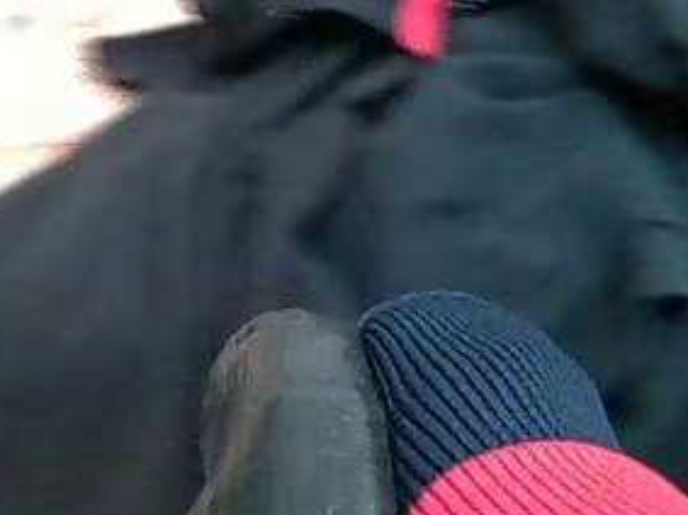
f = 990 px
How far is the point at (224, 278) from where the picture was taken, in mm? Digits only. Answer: 282
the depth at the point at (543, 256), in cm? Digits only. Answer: 26.4
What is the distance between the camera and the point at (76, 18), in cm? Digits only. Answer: 57.4
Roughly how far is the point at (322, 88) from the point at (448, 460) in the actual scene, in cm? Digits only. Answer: 28.7
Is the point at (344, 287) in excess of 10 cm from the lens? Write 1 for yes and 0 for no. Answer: 1
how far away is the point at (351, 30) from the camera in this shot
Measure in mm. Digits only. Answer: 367
